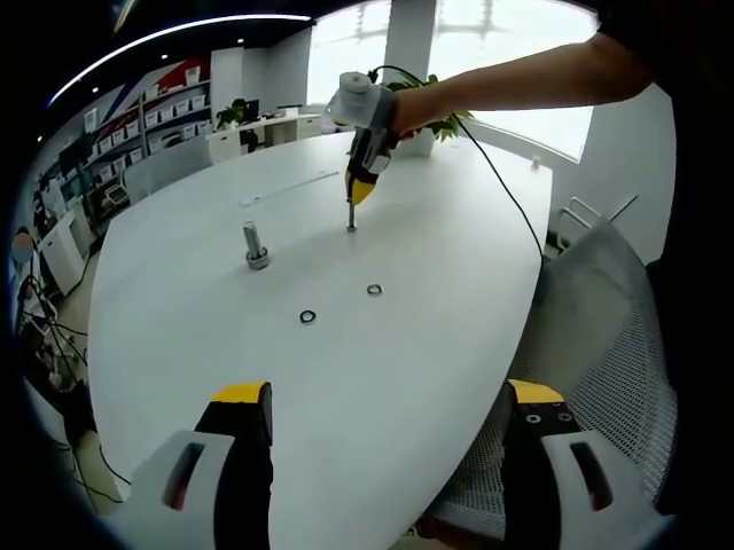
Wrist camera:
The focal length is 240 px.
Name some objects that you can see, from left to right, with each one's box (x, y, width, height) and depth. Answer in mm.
- white desk: [88, 134, 452, 416], 244 mm
- white cabinet: [206, 132, 35, 32], 1907 mm
- white desk: [212, 113, 108, 34], 2609 mm
- green potted plant: [216, 99, 29, 30], 2098 mm
- white cabinet: [297, 117, 24, 23], 2771 mm
- metal ring: [299, 309, 18, 15], 265 mm
- green potted plant: [385, 74, 89, 82], 819 mm

